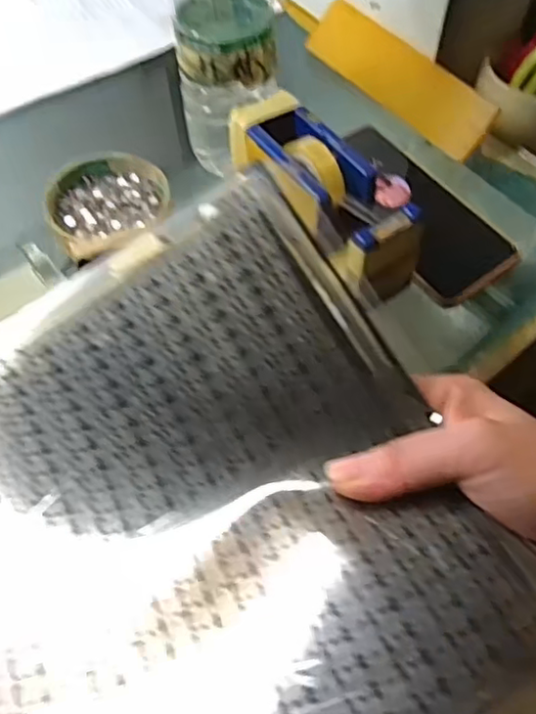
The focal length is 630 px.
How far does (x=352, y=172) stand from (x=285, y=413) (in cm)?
17.0

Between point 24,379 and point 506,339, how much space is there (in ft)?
0.944

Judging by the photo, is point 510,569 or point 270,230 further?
point 270,230

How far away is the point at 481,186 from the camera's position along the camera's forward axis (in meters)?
0.513

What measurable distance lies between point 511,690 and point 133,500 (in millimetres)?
158

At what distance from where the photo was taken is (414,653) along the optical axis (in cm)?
20.8

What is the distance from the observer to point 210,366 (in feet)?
0.918

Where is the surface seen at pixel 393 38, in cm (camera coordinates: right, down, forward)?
(10.6, -26.7, 50.8)

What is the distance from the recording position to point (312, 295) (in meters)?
0.272

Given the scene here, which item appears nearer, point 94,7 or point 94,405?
point 94,405

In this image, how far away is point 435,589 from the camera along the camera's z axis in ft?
0.722

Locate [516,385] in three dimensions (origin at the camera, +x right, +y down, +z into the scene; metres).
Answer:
(0.171, 0.019, 0.420)

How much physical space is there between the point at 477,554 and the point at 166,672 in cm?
11.7

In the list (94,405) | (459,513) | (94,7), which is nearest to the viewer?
(459,513)

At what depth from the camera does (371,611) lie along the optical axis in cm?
22.1

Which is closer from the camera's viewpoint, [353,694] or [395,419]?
[353,694]

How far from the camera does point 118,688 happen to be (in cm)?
23.5

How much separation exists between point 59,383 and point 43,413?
0.047 ft

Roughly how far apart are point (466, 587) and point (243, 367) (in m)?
0.124

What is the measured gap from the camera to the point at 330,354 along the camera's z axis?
26.8cm

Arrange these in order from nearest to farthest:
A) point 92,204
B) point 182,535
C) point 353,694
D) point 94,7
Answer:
point 353,694, point 182,535, point 92,204, point 94,7

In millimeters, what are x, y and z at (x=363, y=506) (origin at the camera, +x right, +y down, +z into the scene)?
(38, 58, 248)

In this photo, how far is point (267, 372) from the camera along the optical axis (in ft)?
0.899
